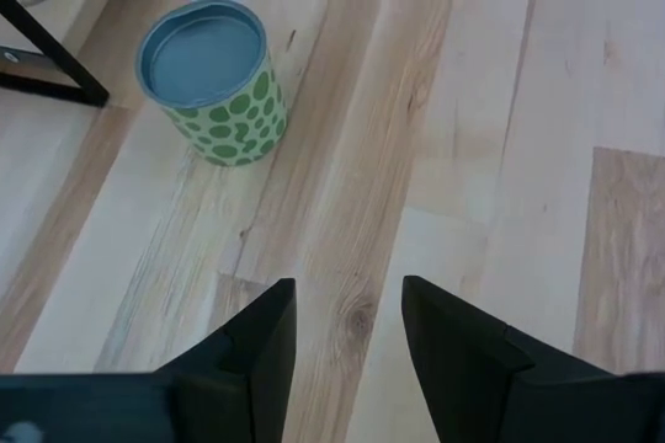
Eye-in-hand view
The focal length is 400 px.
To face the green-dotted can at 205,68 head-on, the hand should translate 2.5in to the left and 2.4in up.
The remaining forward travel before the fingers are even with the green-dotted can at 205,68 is 4.4in.
